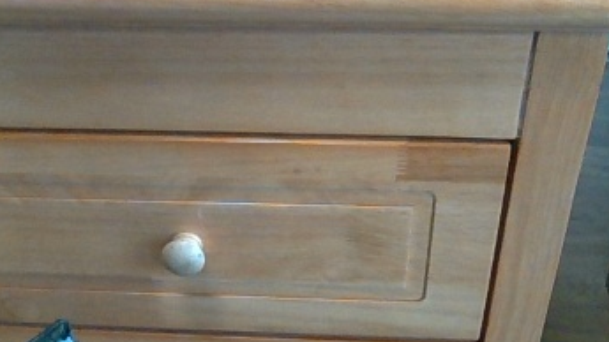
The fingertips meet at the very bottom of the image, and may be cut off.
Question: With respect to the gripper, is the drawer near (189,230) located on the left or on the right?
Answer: Left.

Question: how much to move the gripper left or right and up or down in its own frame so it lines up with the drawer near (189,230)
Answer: 72 mm left, then 168 mm down.

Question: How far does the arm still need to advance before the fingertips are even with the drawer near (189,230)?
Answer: Approx. 274 mm.

